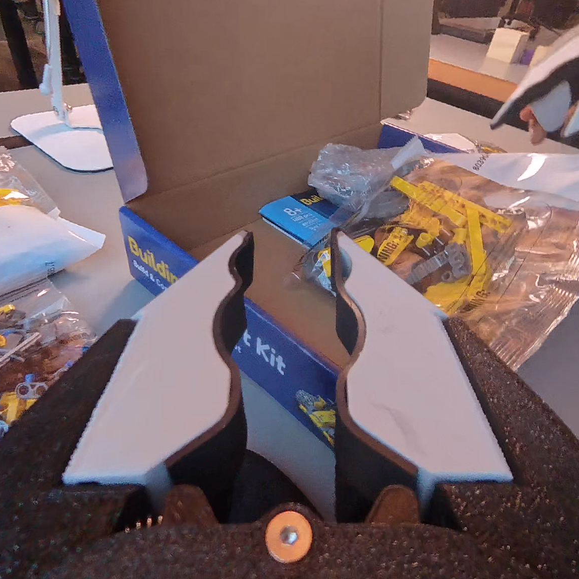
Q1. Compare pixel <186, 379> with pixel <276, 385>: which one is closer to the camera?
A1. Looks like pixel <186, 379>.

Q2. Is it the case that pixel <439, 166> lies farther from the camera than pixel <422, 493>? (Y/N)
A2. Y

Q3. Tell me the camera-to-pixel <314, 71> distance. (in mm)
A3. Roughly 356mm from the viewpoint.

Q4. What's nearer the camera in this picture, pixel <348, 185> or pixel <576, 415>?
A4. Pixel <576, 415>, it seems.

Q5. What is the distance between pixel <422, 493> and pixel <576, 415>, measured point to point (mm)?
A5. approx 245mm

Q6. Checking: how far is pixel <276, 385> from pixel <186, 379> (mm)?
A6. About 147mm apart.

